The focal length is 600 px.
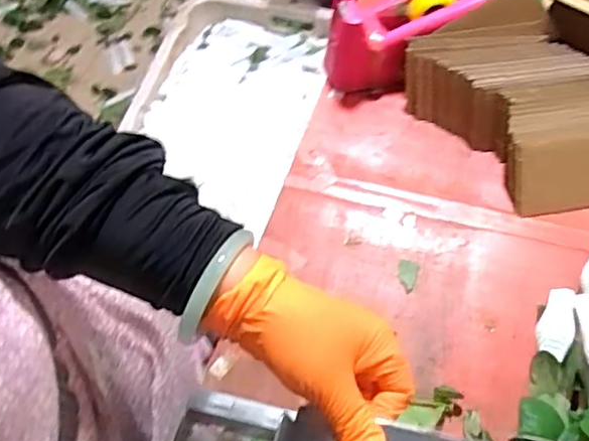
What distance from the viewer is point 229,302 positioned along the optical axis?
0.357 meters

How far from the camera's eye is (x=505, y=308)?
53.9cm

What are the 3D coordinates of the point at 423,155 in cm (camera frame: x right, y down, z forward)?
(13.6, -6.9, 61.0)

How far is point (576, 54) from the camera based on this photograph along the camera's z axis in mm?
558

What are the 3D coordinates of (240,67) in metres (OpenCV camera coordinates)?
(-0.106, -0.316, 1.224)

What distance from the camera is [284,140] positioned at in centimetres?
120.9

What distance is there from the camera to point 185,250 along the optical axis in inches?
14.44

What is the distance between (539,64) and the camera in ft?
1.832

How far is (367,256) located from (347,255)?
0.019 metres

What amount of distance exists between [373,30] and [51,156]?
365mm

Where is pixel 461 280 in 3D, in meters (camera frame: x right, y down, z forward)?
(0.158, 0.054, 0.557)

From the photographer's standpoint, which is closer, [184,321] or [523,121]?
[184,321]

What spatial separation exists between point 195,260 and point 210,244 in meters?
0.013

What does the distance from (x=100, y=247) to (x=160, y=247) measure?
3.4 centimetres

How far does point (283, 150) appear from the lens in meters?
1.215

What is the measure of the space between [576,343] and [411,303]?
0.475 feet

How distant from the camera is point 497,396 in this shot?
1.662 ft

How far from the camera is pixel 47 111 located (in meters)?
0.366

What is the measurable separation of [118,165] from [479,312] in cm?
34.4
